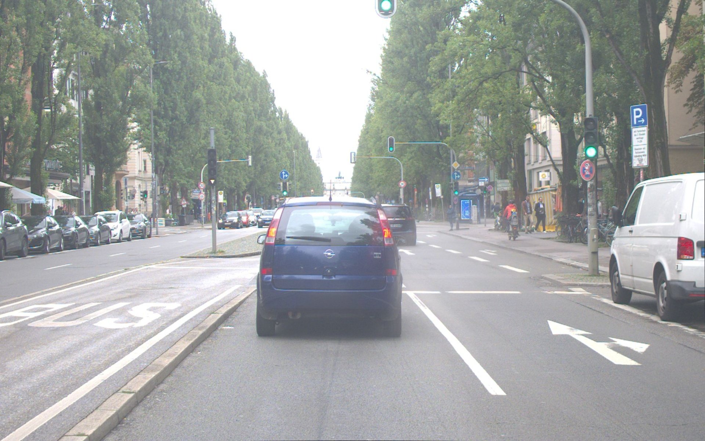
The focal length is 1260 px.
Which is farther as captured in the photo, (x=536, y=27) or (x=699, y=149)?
(x=699, y=149)

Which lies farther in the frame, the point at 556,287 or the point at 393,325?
the point at 556,287

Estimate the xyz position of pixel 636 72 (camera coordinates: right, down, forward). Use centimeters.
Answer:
(886, -440, 3887)

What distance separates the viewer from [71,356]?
1184 centimetres

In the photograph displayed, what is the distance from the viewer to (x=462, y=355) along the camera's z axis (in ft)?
42.3

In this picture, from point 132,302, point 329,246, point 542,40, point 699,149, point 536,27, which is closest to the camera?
point 329,246

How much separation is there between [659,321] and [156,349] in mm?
7597

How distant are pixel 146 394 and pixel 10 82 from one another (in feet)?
155

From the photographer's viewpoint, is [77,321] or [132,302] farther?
[132,302]

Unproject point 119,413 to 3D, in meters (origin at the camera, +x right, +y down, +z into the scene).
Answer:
(-1.58, 1.34, 8.62)

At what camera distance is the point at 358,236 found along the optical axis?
1424 cm

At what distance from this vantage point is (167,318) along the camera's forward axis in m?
15.9

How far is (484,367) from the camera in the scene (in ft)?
38.9

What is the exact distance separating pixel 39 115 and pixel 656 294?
159 feet

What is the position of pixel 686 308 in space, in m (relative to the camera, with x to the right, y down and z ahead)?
(4.35, 1.19, 16.27)

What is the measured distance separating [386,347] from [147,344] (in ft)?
8.42

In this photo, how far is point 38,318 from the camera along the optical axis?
15.6 m

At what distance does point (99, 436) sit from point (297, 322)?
659 cm

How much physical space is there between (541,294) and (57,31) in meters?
50.7

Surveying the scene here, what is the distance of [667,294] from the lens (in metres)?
17.2

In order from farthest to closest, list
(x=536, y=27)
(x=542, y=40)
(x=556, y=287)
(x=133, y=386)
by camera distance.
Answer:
(x=542, y=40) → (x=536, y=27) → (x=556, y=287) → (x=133, y=386)

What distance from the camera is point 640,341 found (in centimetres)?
1415

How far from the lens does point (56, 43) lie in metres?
67.4
